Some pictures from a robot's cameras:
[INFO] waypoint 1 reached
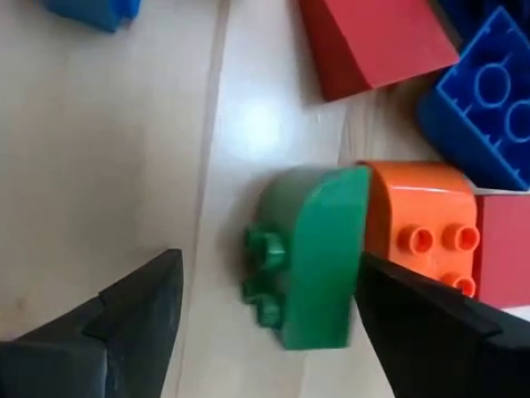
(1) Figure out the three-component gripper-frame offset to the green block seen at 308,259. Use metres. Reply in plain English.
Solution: For the jaws to reach the green block seen at 308,259, they need to travel 0.007 m right, 0.010 m up and 0.015 m back.
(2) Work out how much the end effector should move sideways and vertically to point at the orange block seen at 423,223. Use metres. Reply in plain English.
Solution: Aligning the claw with the orange block seen at 423,223 in the gripper's frame takes 0.046 m right and 0.011 m up.
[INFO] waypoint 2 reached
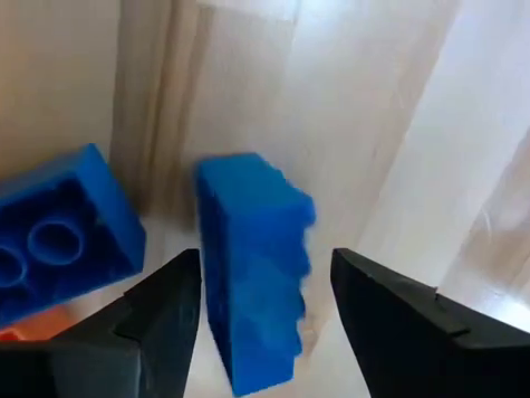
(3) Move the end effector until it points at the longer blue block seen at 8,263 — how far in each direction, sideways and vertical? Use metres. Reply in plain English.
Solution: Lining up the fingers on the longer blue block seen at 8,263 means moving them 0.064 m left and 0.013 m up.
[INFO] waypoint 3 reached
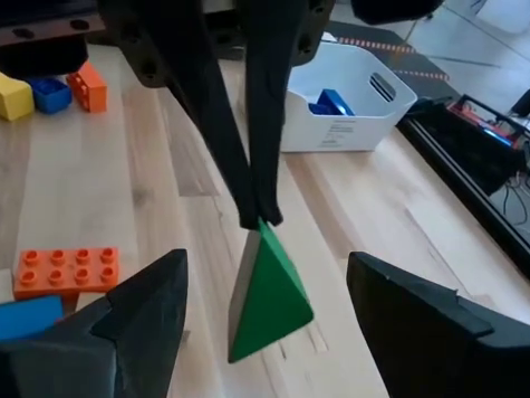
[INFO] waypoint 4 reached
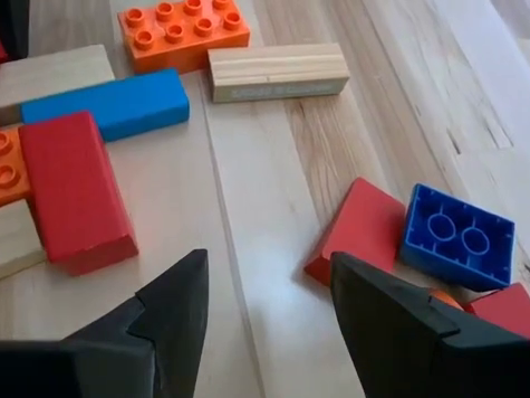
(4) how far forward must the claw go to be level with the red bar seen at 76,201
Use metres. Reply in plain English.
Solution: In the pointing direction, the distance still to close between the jaws and the red bar seen at 76,201 is 0.033 m.
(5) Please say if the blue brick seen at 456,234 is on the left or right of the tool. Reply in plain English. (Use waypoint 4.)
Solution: The lateral correction needed for the blue brick seen at 456,234 is to the right.
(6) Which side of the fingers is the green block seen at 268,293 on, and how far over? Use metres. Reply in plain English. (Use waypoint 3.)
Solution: The lateral move that lines the hand up with the green block seen at 268,293 is 0.002 m left.
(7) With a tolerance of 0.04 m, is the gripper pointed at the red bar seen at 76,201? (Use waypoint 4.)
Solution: No
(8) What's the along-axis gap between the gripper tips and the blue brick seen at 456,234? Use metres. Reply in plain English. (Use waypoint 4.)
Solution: Looking down the gripper's axis, the fingertips are behind the blue brick seen at 456,234 by 0.051 m.
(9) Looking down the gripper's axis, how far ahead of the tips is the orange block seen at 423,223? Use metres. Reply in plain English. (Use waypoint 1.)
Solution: In the gripper's forward direction, the gap from the tips to the orange block seen at 423,223 measures 0.005 m.
